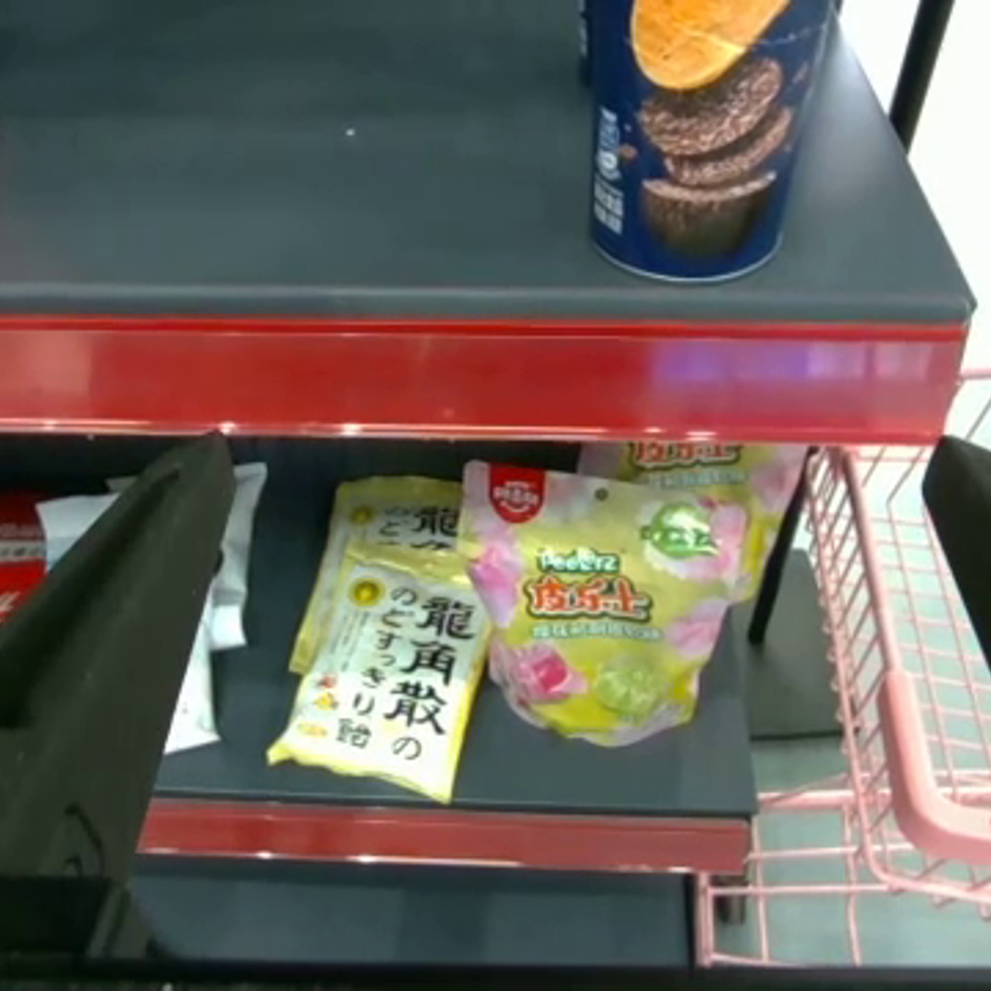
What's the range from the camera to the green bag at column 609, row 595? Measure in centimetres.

Around 54.8 centimetres.

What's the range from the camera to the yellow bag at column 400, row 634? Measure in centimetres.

Around 66.2 centimetres.

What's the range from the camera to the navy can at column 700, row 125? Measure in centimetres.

Around 25.5 centimetres.

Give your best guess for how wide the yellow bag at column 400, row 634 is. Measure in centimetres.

I'd estimate 12.0 centimetres.

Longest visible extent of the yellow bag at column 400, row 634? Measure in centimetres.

17.2 centimetres, roughly.

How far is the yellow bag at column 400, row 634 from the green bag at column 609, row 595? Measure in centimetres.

approx 18.3 centimetres

